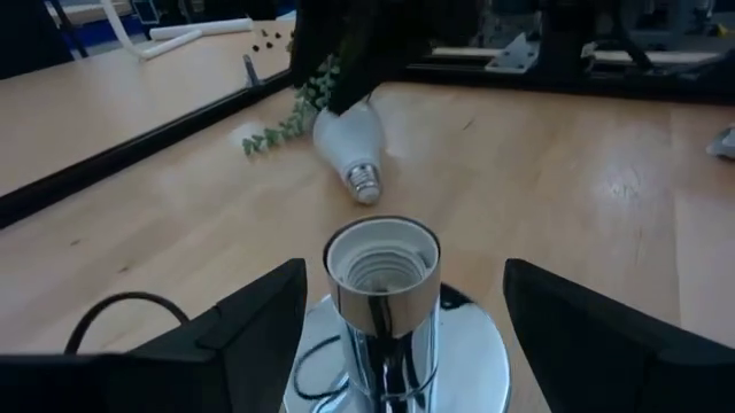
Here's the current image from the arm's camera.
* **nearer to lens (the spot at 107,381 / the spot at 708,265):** The spot at 107,381.
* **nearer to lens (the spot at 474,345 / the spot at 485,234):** The spot at 474,345.
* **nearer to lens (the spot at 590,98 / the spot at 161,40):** The spot at 590,98.
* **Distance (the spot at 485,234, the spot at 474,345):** 3.8 in.
